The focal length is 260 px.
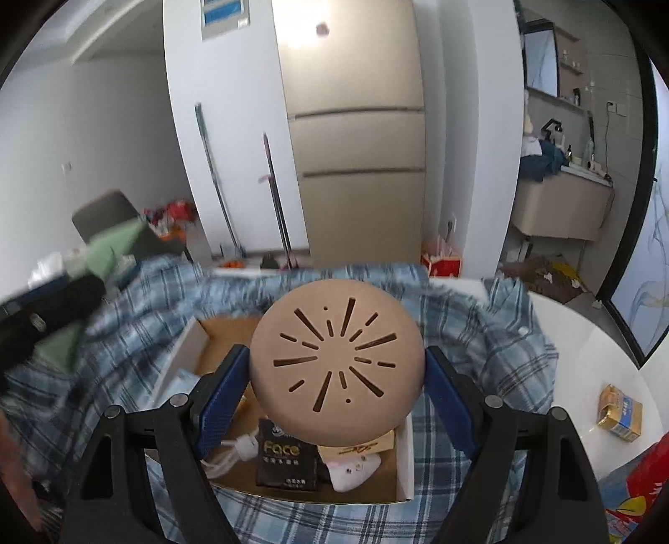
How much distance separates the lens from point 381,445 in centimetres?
16.0

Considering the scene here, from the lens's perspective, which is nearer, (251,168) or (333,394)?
(333,394)

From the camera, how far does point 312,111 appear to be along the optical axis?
81.5 centimetres

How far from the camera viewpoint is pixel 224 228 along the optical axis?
1.75m

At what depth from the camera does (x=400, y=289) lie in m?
0.33

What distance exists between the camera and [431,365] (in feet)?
0.34

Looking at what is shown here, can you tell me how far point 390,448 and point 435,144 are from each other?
5.111 feet

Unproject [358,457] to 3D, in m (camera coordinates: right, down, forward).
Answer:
(0.020, 0.140, 0.166)

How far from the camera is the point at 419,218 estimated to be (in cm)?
104.2

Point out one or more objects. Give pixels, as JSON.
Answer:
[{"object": "yellow carton", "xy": [621, 412]}, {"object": "white table", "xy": [586, 347]}]

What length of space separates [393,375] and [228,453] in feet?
0.59

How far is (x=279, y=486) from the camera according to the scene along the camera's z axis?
0.486 feet

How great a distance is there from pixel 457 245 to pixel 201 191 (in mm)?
1692

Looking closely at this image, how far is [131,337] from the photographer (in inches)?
11.38

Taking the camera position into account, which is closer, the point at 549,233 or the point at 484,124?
the point at 484,124

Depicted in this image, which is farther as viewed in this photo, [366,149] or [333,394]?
[366,149]

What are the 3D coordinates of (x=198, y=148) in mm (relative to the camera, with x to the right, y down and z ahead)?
(-896, -865, 1374)

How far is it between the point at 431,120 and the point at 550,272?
1.37m
